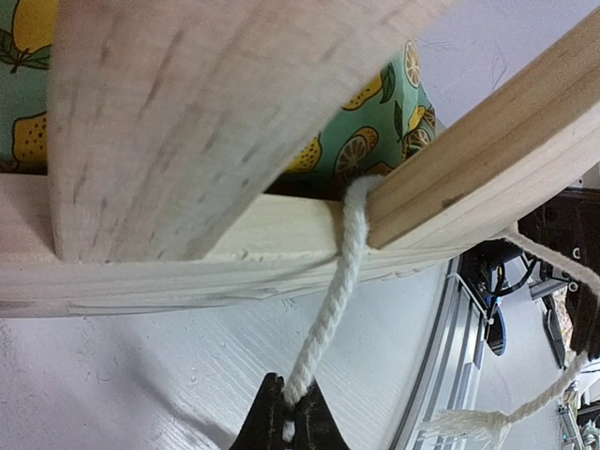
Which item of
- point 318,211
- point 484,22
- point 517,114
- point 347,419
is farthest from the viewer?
point 484,22

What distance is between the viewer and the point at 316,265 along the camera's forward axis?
0.081 meters

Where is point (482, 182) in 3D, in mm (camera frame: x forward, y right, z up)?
(64, 43, 9)

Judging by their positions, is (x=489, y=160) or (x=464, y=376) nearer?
(x=489, y=160)

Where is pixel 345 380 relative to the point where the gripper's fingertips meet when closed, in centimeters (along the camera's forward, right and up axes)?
(11.5, 3.9, -6.2)

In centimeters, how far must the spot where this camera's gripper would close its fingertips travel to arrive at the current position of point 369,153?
7.7

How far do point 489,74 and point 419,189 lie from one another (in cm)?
54.6

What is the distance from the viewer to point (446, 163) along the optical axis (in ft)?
0.228

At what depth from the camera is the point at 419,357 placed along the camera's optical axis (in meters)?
0.267

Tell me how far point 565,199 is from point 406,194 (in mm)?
140

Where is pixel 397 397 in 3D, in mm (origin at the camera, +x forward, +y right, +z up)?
(228, 88, -148)

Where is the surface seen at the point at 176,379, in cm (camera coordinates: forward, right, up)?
(14.7, -6.1, -8.4)

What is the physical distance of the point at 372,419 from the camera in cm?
20.4

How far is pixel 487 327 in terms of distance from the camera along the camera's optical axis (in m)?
0.354

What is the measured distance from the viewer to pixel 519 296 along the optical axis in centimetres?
49.9

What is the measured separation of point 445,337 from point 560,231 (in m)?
0.183

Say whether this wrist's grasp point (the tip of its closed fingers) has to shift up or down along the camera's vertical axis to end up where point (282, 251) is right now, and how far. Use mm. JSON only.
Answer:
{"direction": "up", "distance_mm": 46}

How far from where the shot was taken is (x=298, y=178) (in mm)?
89

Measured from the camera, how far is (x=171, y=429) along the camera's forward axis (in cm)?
13.1

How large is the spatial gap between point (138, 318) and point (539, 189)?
18.9cm

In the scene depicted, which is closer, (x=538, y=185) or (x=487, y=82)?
(x=538, y=185)

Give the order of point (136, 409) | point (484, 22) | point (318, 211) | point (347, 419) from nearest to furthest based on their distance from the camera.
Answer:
point (318, 211) < point (136, 409) < point (347, 419) < point (484, 22)

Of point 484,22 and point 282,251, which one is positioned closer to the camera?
point 282,251

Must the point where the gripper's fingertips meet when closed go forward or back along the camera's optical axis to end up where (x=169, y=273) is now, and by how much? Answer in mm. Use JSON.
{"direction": "back", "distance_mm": 34}

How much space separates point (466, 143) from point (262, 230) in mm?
50

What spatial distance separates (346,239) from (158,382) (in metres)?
0.129

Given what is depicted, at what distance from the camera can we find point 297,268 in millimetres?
79
